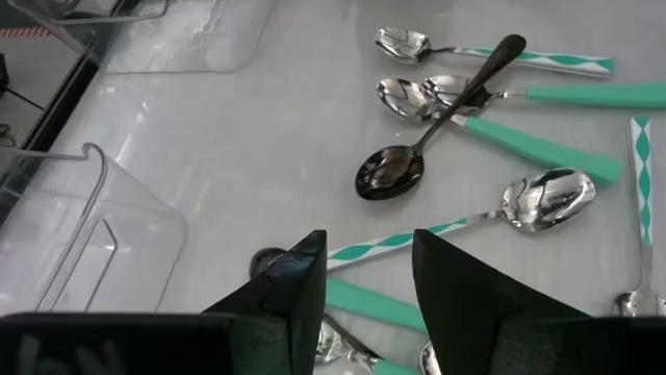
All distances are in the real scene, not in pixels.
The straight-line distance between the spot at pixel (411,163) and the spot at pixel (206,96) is 24.8 centimetres.
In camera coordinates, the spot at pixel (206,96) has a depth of 37.8 centimetres.
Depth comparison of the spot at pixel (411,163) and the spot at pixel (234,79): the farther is the spot at pixel (234,79).
